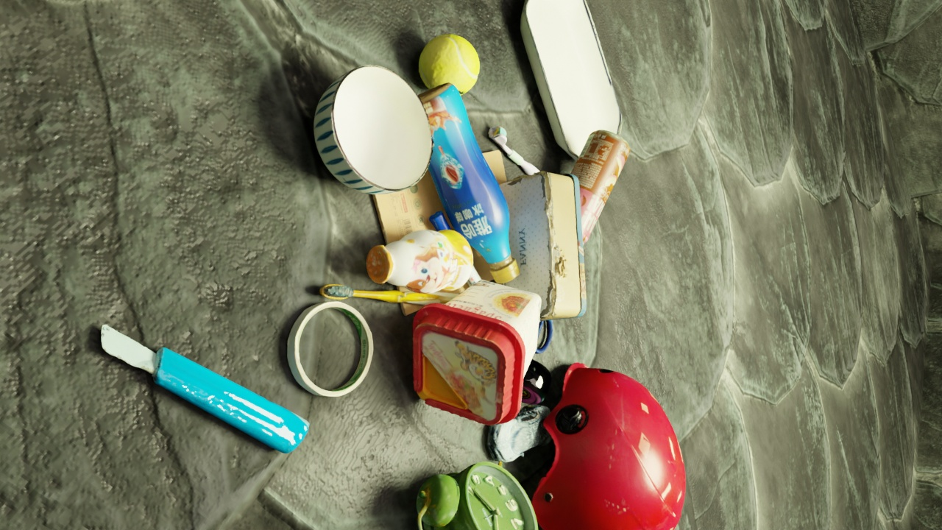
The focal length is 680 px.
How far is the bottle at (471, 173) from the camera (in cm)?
71.7
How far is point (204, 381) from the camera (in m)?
0.518
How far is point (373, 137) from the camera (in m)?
0.600
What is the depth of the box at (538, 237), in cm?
77.9
